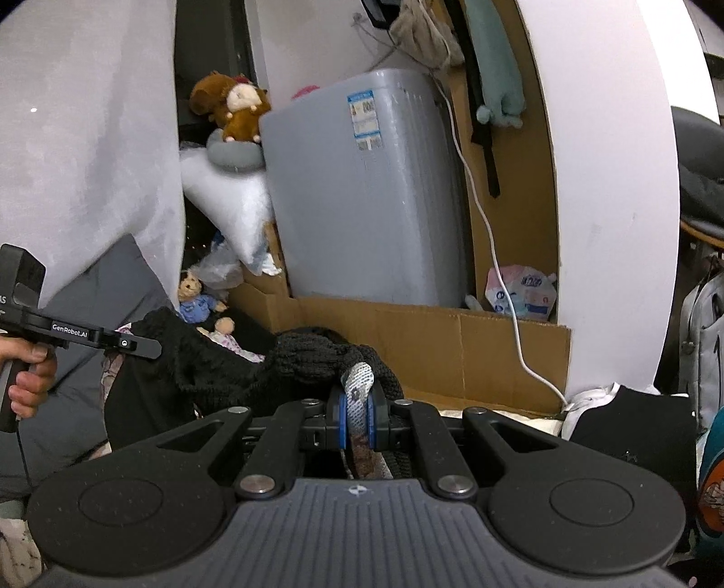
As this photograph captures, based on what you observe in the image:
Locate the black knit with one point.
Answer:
(317, 358)

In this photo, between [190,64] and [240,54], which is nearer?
[190,64]

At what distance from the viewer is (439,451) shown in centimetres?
6.8

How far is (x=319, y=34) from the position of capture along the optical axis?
3.496 ft

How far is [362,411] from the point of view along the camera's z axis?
0.108 m

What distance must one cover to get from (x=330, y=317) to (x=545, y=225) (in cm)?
63.9

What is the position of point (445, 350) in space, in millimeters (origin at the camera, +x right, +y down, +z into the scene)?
(189, 96, 725)

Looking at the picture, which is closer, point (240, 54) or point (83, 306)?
point (83, 306)

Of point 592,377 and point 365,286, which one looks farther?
point 365,286

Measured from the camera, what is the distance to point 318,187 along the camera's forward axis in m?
0.824

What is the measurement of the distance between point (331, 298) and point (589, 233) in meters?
0.655

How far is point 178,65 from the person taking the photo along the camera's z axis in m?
0.934

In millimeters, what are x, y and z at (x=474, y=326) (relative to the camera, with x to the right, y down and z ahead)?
(232, 39, 655)

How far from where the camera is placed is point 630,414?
42.6cm

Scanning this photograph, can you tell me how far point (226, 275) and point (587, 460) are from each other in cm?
105.0

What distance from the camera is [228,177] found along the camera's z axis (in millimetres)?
922

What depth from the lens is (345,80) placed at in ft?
2.129

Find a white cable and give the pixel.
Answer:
(493, 253)

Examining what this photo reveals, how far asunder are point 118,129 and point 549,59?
1.152m
